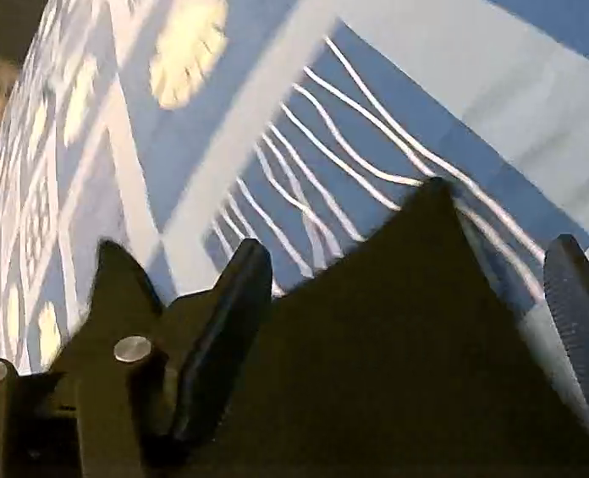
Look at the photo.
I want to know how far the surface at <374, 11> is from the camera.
Approximately 20.7 centimeters

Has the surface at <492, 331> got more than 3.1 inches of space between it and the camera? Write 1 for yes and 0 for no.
1

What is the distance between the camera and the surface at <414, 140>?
Approximately 18.3 centimeters

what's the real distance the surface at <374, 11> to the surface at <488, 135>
Approximately 8.7 centimeters

